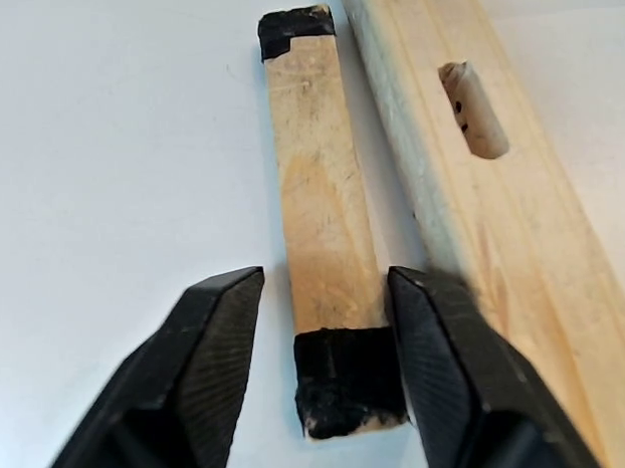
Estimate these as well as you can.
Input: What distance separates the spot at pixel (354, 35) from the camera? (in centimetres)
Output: 14.2 cm.
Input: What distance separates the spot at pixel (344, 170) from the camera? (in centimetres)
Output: 9.9 cm.
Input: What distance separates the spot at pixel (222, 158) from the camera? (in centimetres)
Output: 12.6 cm.
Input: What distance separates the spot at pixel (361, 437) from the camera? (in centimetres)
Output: 8.8 cm.
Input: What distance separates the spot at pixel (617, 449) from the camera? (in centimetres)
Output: 6.6 cm.
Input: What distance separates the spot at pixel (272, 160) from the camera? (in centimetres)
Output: 12.6 cm.
